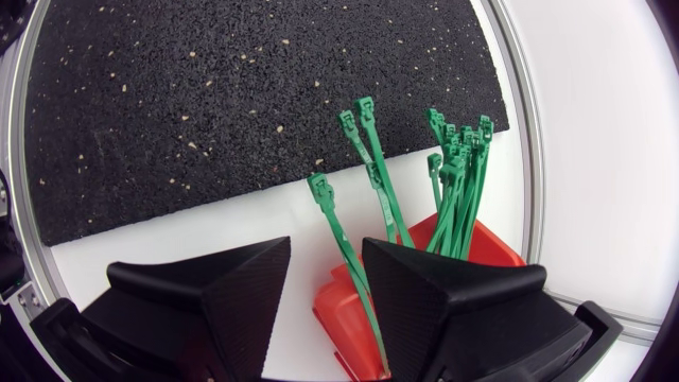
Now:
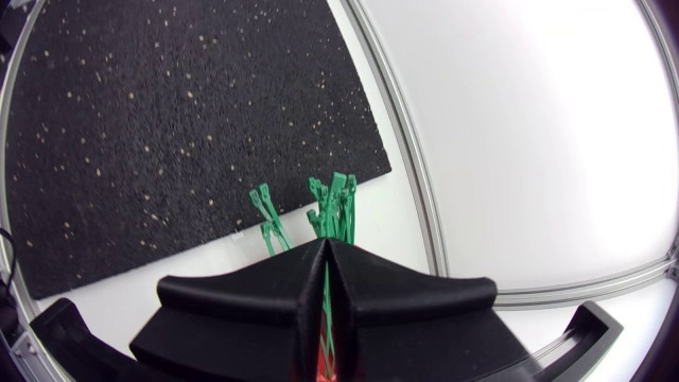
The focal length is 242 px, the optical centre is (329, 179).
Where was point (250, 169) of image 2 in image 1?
[343, 89]
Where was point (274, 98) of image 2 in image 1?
[377, 7]
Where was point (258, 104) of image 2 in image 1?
[356, 11]
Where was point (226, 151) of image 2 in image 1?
[309, 61]
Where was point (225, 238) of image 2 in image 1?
[295, 184]
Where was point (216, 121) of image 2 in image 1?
[297, 23]
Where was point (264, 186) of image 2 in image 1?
[368, 100]
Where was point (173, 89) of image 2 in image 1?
out of view
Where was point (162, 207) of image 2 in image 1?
[205, 132]
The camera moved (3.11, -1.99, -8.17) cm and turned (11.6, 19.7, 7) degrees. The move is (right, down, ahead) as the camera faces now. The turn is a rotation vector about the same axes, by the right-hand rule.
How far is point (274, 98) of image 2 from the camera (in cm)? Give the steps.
In image 1: (377, 7)
Lens distortion: too large to triangulate
Depth: about 30.9 cm
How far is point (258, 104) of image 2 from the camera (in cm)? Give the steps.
In image 1: (356, 11)
Lens distortion: too large to triangulate
Depth: about 29.2 cm
